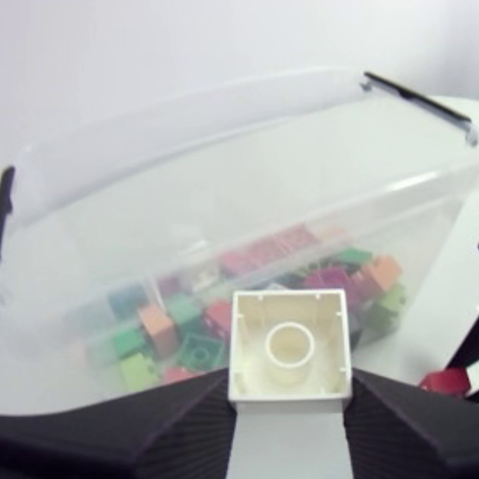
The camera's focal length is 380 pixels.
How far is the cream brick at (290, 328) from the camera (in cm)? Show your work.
Actual size ≈ 2.9 cm
Edge pixels: (290, 290), (290, 400)
Apparent size = 400 - 290 = 110 px
Distance from the camera = focal length × actual size / apparent size = 380 × 2.9 / 110 = 10.0 cm
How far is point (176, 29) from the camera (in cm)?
43.6
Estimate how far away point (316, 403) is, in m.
0.090
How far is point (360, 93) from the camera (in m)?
0.301
